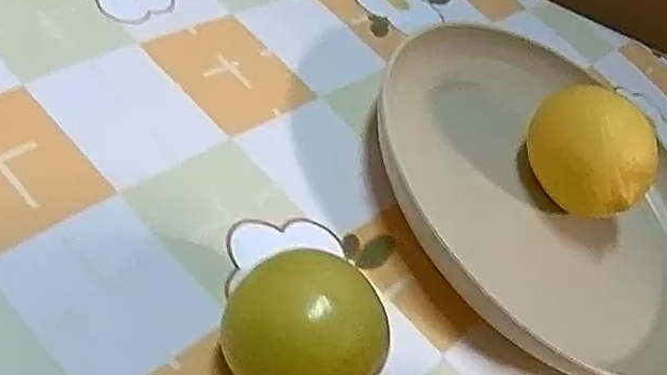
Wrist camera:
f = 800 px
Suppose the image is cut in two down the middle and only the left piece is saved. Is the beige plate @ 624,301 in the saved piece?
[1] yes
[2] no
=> [2]
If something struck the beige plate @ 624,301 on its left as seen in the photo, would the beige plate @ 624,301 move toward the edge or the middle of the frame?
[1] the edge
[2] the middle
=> [1]
